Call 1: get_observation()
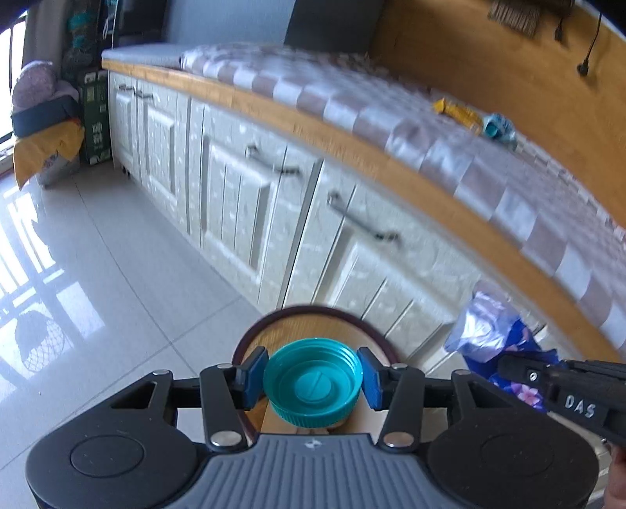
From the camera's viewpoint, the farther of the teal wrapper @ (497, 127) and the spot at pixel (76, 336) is the spot at pixel (76, 336).
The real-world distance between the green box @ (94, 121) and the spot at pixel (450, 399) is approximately 144.2 cm.
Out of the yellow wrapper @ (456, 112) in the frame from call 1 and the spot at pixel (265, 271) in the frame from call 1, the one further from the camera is the spot at pixel (265, 271) in the frame from call 1.
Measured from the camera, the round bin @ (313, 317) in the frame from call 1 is 45.5 cm away.
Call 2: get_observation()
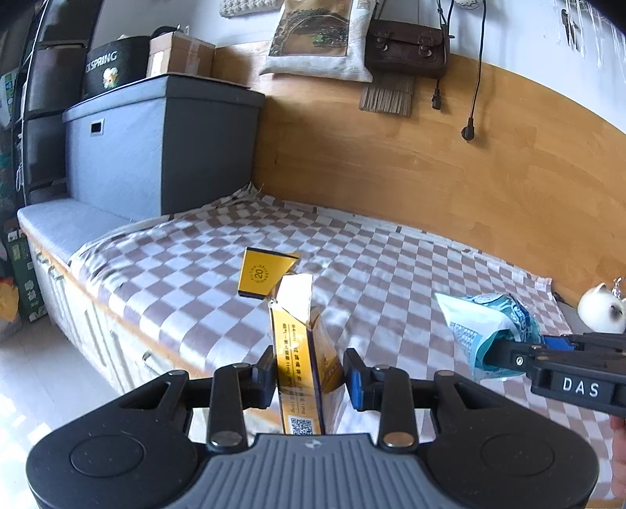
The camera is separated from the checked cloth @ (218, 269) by 46.9 cm.
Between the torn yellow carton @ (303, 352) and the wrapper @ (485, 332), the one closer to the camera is the torn yellow carton.
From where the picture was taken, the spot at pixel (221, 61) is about 74.2 cm away.
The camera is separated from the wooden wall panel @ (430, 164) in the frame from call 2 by 65.4 cm.
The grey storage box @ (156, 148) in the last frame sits 52.4 cm from the camera.
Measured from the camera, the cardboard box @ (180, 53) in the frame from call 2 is 61.3 cm away.
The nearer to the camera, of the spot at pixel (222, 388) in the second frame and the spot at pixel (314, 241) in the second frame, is the spot at pixel (222, 388) in the second frame.
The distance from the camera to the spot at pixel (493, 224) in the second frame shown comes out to 64.1 cm.
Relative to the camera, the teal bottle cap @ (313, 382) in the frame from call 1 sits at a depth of 13.5 cm.
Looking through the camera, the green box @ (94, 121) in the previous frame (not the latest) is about 83.7 cm away.
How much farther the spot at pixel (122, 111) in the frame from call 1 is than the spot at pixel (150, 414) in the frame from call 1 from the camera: 64.3 cm.
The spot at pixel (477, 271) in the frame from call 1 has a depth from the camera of 29.2 cm.
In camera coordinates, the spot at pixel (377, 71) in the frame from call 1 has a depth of 68.3 cm.
